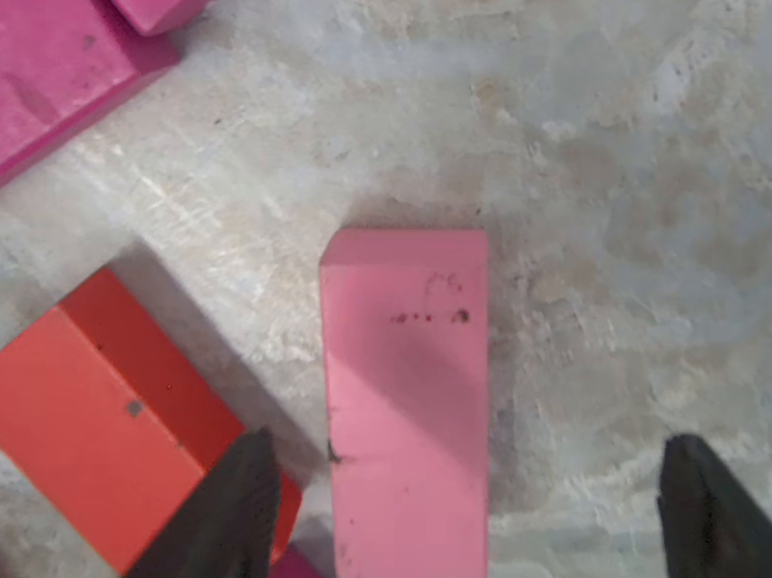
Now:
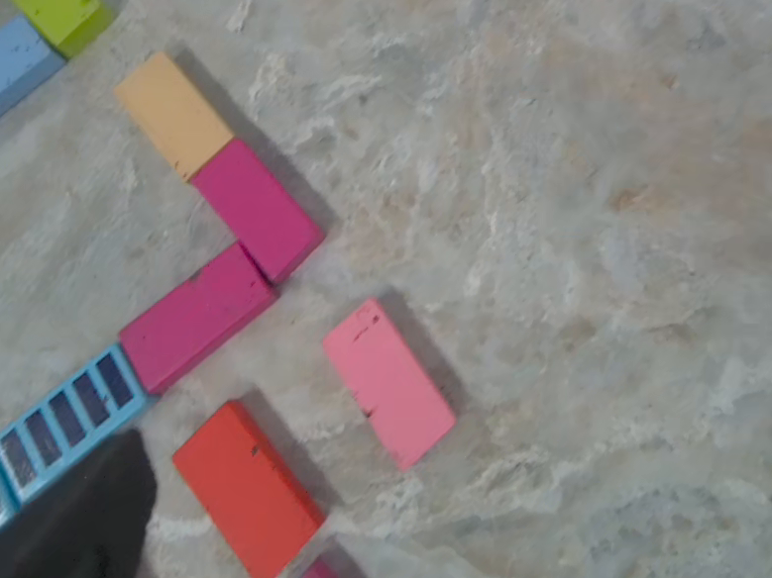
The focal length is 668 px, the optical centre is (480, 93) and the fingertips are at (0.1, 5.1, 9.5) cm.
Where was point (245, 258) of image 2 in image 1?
out of view
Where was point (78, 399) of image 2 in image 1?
out of view
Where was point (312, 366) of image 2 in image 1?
[267, 221]
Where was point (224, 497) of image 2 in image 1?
[76, 447]
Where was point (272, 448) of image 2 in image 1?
[189, 364]
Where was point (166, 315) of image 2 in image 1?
out of view
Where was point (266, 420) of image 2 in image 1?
[172, 311]
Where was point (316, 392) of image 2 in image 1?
[278, 274]
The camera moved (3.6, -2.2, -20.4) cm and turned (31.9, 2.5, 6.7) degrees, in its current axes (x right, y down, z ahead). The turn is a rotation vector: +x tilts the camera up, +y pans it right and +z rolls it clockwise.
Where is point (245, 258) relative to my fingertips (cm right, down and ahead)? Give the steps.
Same point in image 1: out of view, so can't triangulate
Depth ~ 30.0 cm
Right of the camera ~ -10.5 cm
Down from the camera ~ 6.9 cm
From the fingertips = (right, down, depth) - fingertips = (-10.5, 6.9, 30.0) - (0.1, 5.1, 9.5) = (-10.6, 1.8, 20.5) cm
Between the fingers? no
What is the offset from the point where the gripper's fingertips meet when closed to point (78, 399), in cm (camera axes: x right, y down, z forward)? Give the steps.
Same point in image 1: out of view, so can't triangulate
Depth ~ 28.1 cm
Right of the camera ~ -16.9 cm
Down from the camera ~ 12.0 cm
From the fingertips = (right, down, depth) - fingertips = (-16.9, 12.0, 28.1) - (0.1, 5.1, 9.5) = (-17.0, 6.9, 18.6) cm
Between the fingers? no
